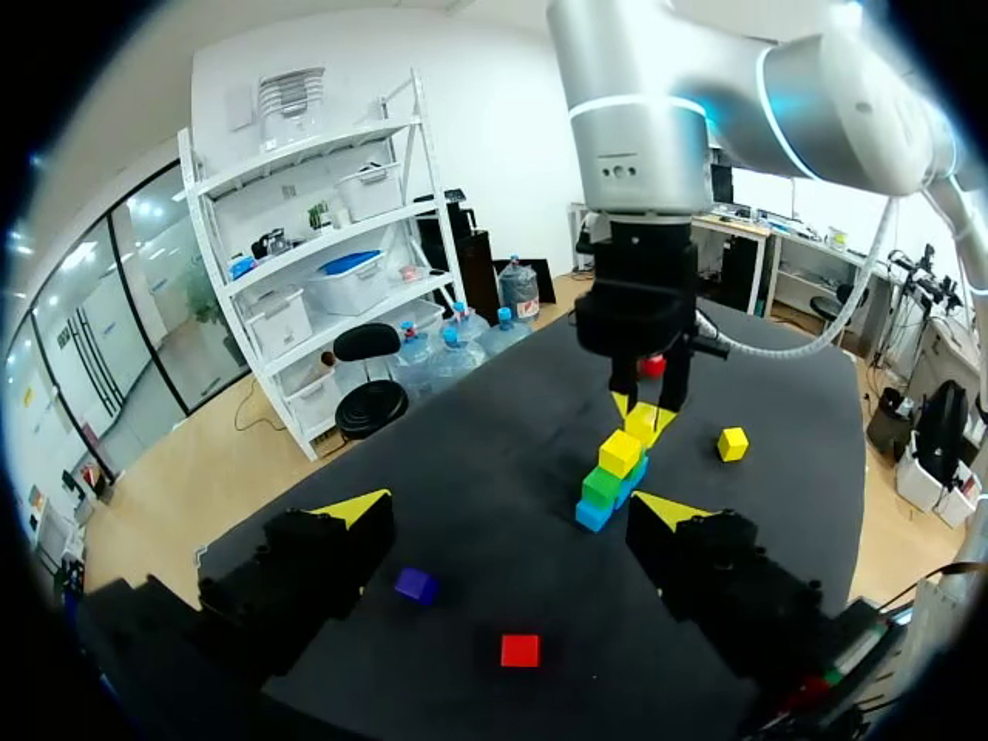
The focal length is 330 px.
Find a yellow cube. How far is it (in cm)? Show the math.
Position in the image: (622, 448)
Opposite edges: (604, 470), (636, 438)
Apparent size = √((636 - 604)² + (470 - 438)²) = 45 px
Physical size ≈ 4.3 cm
Distance from the camera = focal length × physical size / apparent size = 330 × 4.3 / 45 = 31.5 cm
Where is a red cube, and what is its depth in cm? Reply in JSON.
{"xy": [519, 649], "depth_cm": 19.9}
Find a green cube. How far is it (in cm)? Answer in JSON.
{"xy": [602, 487], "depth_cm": 29.1}
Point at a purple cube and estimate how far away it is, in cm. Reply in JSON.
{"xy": [417, 585], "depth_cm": 25.5}
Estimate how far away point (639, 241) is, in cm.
19.4
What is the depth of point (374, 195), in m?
1.204
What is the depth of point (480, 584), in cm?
27.9
